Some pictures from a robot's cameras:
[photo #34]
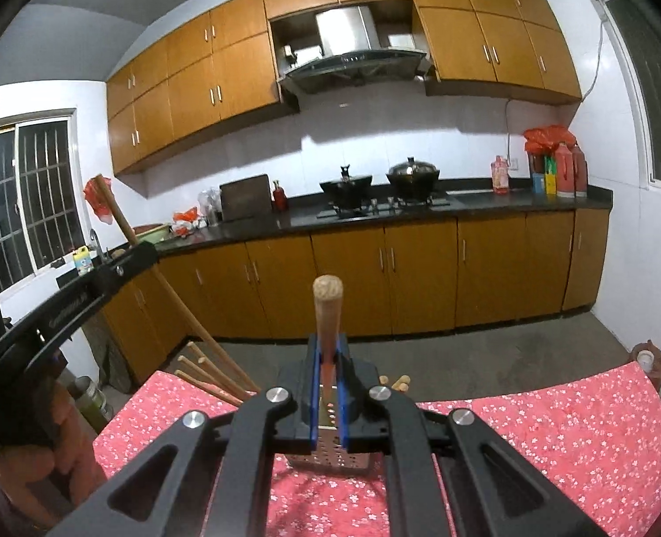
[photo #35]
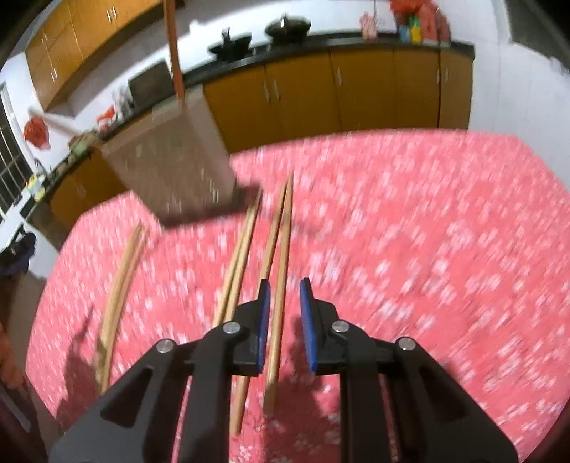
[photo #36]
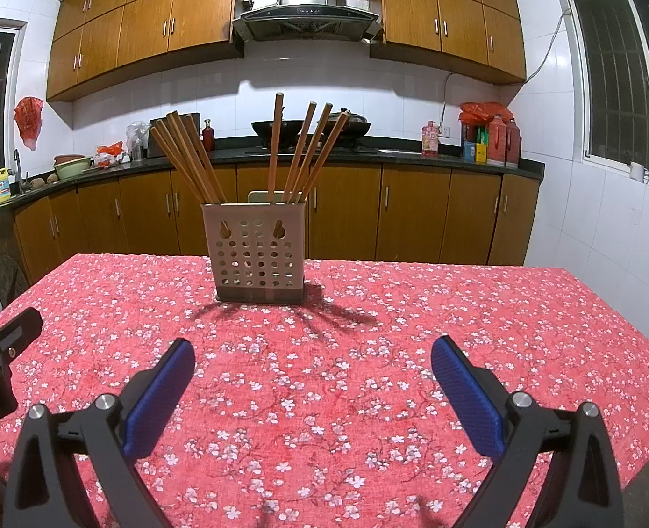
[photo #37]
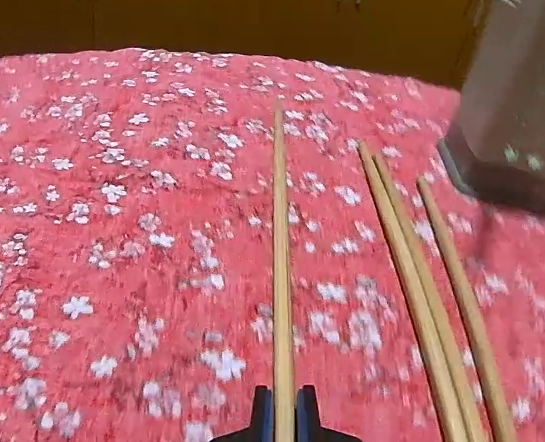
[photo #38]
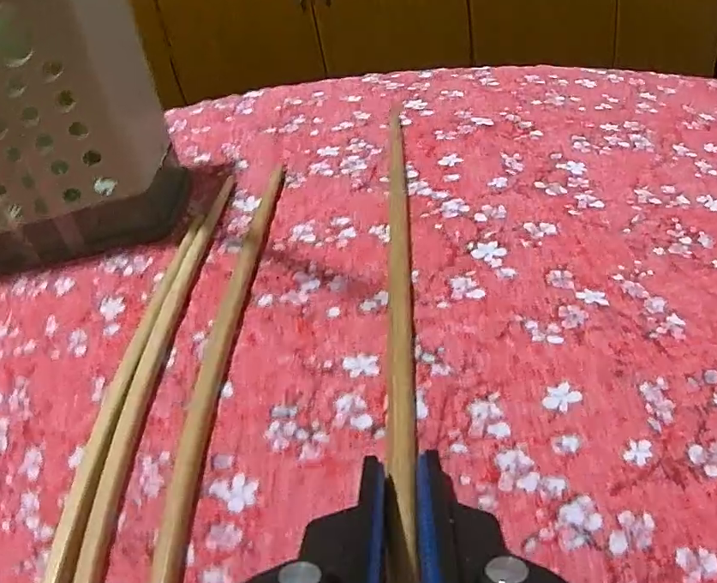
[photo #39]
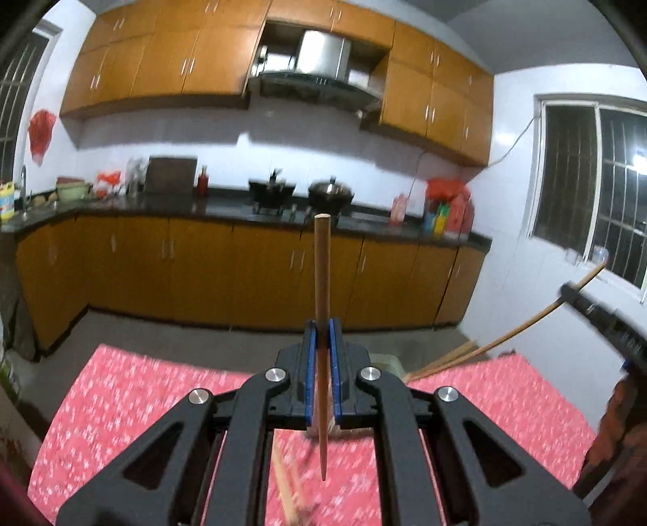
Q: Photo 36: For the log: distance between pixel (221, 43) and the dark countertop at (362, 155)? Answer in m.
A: 1.11 m.
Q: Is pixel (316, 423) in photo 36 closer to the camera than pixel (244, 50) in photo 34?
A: Yes.
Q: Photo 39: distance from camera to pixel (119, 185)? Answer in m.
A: 1.38 m.
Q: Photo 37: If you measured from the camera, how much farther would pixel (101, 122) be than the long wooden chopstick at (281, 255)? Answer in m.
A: 0.07 m.
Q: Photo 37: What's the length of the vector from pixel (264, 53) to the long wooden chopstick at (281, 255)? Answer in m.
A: 1.24 m.
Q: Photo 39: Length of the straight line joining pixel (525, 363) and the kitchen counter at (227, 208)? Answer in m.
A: 1.62 m.
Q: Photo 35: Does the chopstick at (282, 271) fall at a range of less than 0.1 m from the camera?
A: No.
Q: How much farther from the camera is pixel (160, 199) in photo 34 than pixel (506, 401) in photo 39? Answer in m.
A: 1.66 m.
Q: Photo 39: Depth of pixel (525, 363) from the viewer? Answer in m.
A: 0.58 m.
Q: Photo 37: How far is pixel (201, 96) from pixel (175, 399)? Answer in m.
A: 0.19 m.
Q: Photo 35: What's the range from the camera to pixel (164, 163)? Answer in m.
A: 0.20 m.
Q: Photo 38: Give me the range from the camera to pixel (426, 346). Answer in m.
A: 0.16 m.
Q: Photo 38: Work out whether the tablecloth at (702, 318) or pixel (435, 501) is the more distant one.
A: The tablecloth at (702, 318).
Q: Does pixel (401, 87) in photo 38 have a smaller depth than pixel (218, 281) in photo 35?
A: No.
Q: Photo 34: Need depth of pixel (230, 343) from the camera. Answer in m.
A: 1.80 m.
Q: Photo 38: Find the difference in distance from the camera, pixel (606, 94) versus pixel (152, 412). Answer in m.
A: 0.12 m.
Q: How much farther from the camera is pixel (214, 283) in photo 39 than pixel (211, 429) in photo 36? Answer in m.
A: 1.15 m.
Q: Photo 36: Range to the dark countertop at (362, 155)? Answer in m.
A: 1.40 m.
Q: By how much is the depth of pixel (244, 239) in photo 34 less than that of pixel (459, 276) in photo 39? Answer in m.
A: 0.33 m.
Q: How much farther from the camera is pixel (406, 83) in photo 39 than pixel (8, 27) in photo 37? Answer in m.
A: 0.25 m.
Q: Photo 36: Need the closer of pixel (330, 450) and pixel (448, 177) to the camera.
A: Pixel (330, 450).
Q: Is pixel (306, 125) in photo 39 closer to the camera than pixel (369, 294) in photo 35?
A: No.
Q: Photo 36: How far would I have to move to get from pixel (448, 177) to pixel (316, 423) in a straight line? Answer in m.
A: 1.56 m.
